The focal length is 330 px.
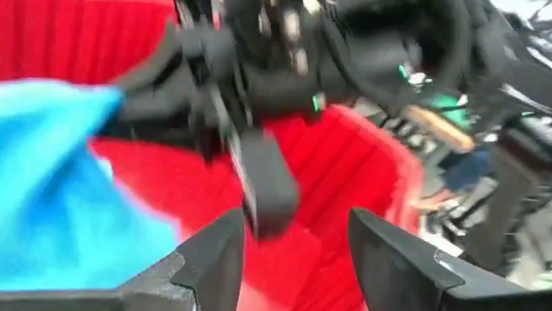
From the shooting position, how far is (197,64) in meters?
0.179

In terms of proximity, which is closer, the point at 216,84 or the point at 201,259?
the point at 201,259

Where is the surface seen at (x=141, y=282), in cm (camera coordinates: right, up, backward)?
(-2.5, -2.4, -6.0)

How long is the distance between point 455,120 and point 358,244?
6.812ft

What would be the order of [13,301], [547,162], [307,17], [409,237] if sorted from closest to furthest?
1. [13,301]
2. [409,237]
3. [307,17]
4. [547,162]

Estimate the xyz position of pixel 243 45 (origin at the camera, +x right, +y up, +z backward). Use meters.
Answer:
(-0.018, 0.059, -0.177)

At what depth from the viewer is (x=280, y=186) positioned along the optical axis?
183 mm

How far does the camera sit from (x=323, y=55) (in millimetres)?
179

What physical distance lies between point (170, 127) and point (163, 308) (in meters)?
0.160

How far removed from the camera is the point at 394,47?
0.198 metres

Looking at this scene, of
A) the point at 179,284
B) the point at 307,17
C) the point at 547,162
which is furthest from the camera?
the point at 547,162

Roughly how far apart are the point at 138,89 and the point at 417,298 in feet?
0.554

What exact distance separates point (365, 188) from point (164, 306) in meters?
0.361

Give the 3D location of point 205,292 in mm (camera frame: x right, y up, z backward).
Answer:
(-14, -27, -63)

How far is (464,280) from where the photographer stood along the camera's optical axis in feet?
0.199

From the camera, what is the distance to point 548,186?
38.6 cm

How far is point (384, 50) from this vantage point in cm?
19.6

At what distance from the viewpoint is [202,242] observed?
3.07 inches

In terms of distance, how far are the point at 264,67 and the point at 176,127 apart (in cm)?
6.3

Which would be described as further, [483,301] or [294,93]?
[294,93]

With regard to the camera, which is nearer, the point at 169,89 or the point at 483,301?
the point at 483,301

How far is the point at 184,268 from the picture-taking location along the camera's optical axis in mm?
65
